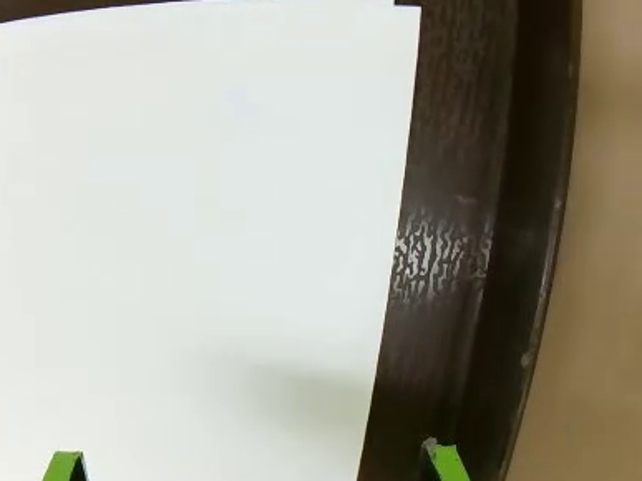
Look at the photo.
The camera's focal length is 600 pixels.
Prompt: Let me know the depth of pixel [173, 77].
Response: 20.9cm

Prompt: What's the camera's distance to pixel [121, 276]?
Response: 22.4cm

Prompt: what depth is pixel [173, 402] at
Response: 22.0cm

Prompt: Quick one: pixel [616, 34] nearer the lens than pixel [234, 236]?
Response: yes

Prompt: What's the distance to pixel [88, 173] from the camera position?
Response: 22.6cm

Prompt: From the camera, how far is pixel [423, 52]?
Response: 17.6cm

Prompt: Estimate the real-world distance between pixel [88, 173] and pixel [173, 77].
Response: 5.4cm

